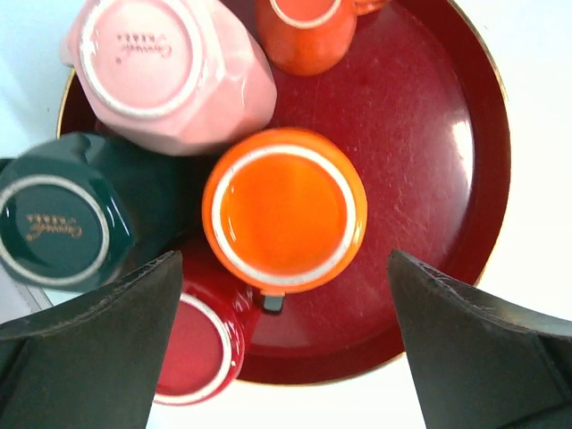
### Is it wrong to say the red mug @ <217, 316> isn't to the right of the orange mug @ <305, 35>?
no

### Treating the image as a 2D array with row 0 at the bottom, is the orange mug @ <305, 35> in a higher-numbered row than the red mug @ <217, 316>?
yes

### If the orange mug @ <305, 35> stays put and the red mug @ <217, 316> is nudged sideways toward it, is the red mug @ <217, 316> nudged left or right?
right

